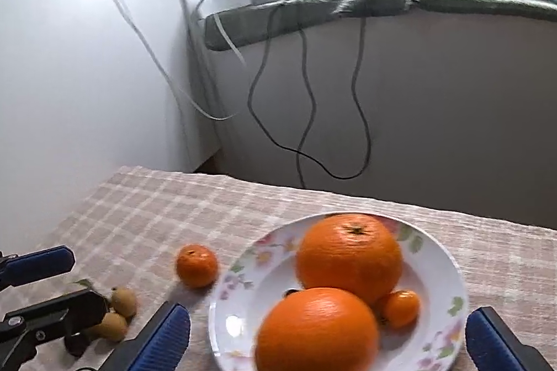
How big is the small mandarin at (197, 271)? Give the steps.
Actual size: about 4.1 cm
Endpoints: (197, 243), (197, 290)
Size in the image = 290 - 243 = 47 px
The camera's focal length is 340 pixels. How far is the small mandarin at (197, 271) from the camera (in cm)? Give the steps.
Depth = focal length * actual size / size in the image = 340 * 4.1 / 47 = 29.7 cm
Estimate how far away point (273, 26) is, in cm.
54.0
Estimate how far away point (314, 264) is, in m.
0.22
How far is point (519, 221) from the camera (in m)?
0.60
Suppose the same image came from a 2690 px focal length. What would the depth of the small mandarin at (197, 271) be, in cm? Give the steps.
Depth = focal length * actual size / size in the image = 2690 * 4.1 / 47 = 234.7 cm
